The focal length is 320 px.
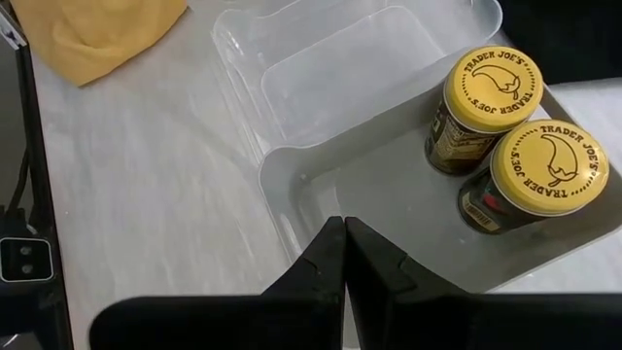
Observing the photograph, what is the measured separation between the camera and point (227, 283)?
0.28 m

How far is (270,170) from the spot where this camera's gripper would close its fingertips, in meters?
0.13

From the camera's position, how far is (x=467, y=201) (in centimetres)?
23.3

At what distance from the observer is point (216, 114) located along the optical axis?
33.6 cm

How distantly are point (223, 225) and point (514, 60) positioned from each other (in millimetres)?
260

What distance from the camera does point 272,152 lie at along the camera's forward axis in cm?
21.8

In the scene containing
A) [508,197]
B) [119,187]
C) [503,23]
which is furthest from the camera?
[119,187]

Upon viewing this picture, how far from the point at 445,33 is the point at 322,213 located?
0.22m

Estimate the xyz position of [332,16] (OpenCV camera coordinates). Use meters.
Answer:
(0.017, -0.175, 0.343)

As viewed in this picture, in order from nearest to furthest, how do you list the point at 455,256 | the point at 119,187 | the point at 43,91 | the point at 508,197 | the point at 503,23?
the point at 508,197 → the point at 455,256 → the point at 503,23 → the point at 119,187 → the point at 43,91

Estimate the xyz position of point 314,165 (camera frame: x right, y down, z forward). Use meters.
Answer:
(-0.002, -0.009, 0.270)

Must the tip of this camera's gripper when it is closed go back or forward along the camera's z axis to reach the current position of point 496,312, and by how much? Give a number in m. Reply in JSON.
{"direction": "back", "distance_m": 0.074}

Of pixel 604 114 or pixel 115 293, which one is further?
pixel 115 293

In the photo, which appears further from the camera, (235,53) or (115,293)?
(235,53)

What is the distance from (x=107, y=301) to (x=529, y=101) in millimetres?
378

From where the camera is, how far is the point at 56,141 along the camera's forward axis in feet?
1.22

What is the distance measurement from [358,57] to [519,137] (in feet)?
0.66

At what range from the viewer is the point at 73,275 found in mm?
316

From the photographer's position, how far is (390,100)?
0.24 m

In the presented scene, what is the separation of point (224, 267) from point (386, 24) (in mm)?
291

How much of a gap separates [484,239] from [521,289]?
44 mm

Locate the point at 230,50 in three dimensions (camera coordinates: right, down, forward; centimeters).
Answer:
(-9.8, -14.3, 35.6)

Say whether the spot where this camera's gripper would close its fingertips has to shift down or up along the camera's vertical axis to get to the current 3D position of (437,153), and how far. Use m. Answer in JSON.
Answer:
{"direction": "up", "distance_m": 0.037}

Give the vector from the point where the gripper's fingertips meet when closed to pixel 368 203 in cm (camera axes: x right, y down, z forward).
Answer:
(3.5, 0.5, 16.8)

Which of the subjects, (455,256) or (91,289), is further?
(91,289)

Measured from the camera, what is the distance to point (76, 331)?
0.30 m

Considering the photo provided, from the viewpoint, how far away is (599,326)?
1.43 inches
